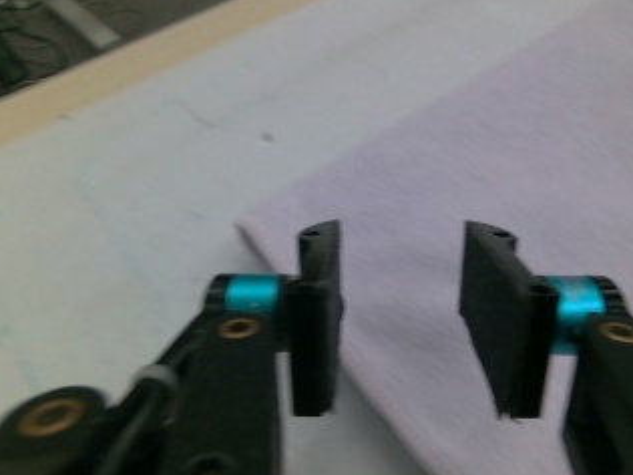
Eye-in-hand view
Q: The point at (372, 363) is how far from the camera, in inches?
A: 6.7 inches
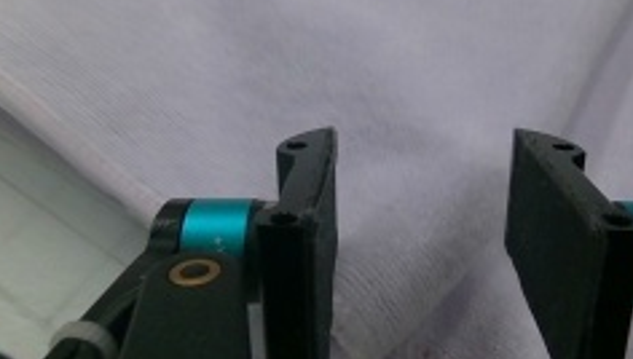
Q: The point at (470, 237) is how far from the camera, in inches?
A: 4.9 inches
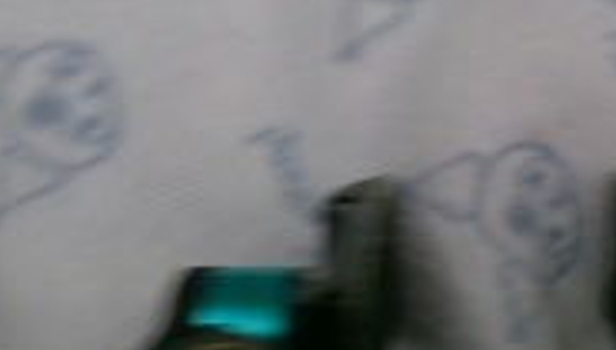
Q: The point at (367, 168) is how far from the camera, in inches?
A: 4.9 inches
